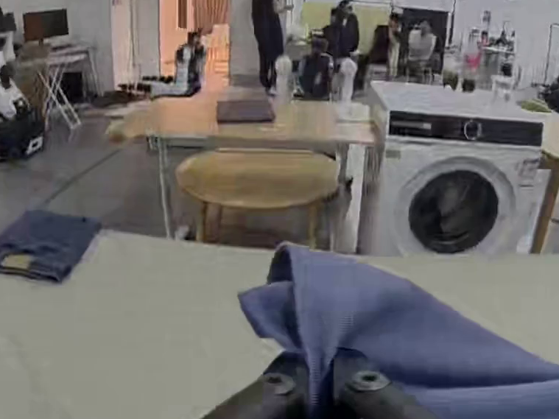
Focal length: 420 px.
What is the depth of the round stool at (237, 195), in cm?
172.2
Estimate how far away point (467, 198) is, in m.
1.470
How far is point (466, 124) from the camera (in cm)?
133.3
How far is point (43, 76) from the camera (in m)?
3.737
